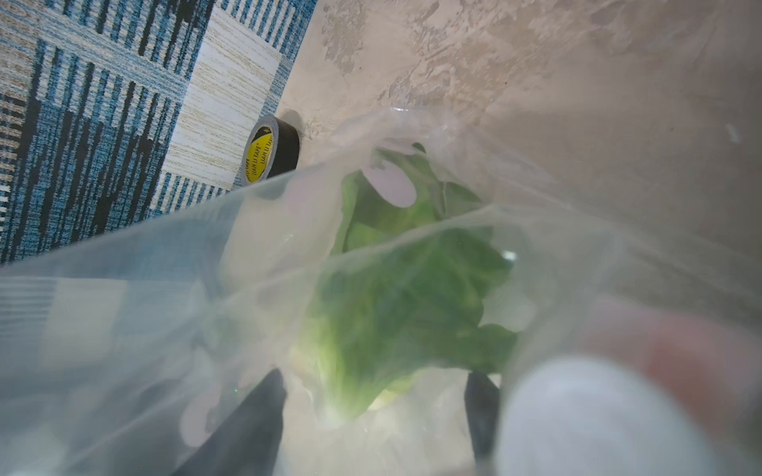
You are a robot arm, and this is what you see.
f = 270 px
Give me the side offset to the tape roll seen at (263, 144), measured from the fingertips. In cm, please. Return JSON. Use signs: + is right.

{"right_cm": -17.2}

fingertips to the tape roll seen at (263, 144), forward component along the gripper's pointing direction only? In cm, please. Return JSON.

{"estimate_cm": 34.7}

